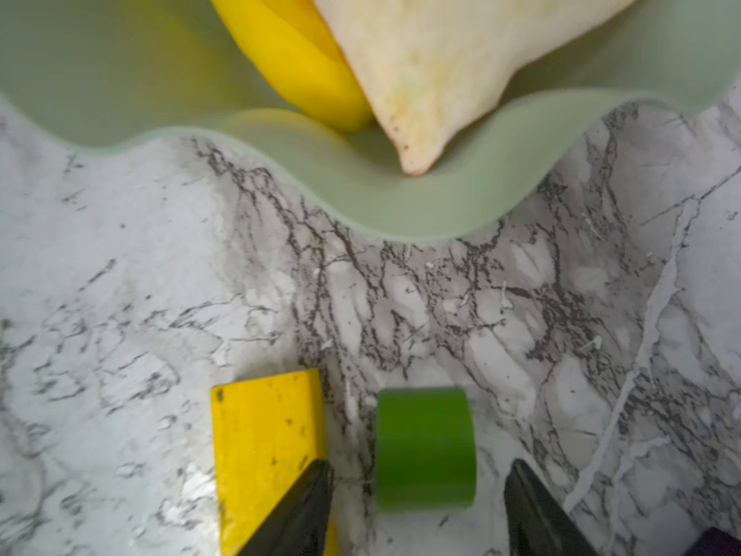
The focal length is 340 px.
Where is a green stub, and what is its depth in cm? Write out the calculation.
Pixel: (423, 423)
Edges: (376, 450), (474, 447)
Size in pixels = √((474 - 376)² + (450 - 447)²) = 98 px
Real size ≈ 3.0 cm
Depth = focal length · real size / size in pixels = 340 · 3.0 / 98 = 10.4 cm
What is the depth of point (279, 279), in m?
0.120
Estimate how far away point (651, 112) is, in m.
0.147
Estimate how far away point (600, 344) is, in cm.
12.8
